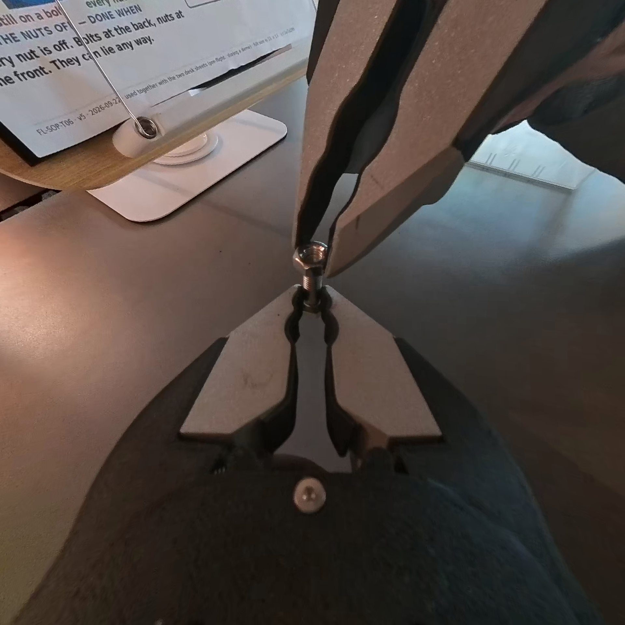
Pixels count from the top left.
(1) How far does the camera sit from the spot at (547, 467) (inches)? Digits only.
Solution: 5.7
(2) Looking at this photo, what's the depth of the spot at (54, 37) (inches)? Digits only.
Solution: 5.5
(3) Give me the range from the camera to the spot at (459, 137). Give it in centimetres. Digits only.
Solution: 7.4
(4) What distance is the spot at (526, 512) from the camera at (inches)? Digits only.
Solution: 2.0
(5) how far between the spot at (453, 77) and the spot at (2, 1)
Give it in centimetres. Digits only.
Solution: 21.3
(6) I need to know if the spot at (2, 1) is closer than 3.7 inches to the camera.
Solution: No.
